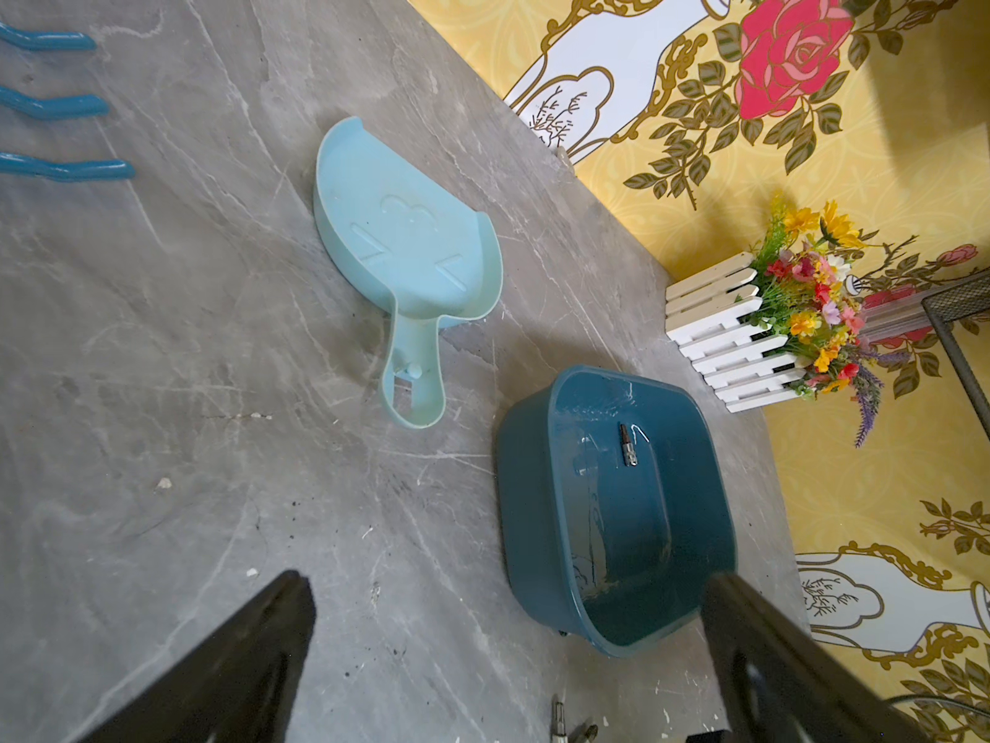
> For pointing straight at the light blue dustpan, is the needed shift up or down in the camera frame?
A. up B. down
A. up
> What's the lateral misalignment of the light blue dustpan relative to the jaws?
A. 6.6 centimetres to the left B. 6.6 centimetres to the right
A. 6.6 centimetres to the left
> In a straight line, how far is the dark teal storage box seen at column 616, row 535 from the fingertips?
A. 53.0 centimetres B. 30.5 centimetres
B. 30.5 centimetres
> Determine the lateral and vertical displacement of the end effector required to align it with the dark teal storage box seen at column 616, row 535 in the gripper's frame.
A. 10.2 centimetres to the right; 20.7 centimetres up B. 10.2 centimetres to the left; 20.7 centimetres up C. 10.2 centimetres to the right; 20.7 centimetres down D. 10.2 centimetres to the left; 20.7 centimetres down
C. 10.2 centimetres to the right; 20.7 centimetres down
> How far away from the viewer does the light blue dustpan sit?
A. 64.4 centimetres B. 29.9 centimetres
B. 29.9 centimetres
